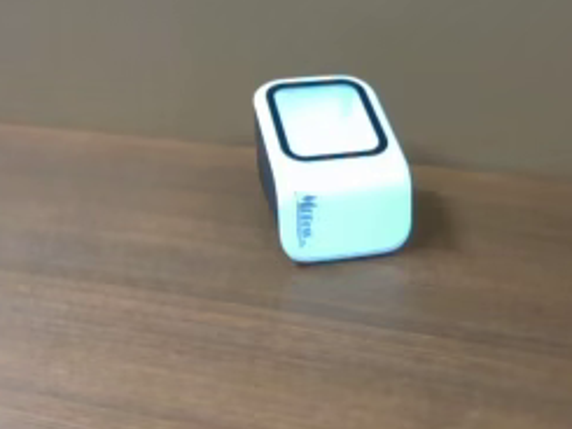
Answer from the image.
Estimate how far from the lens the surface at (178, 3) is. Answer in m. 0.628 meters from the camera.
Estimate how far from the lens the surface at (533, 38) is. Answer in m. 0.561 meters from the camera.
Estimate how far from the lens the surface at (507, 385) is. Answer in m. 0.390 meters from the camera.
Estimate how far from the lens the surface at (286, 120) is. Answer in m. 0.521 meters from the camera.
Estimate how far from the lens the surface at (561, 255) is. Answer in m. 0.505 meters from the camera.
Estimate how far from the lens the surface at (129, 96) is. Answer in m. 0.686 meters from the camera.
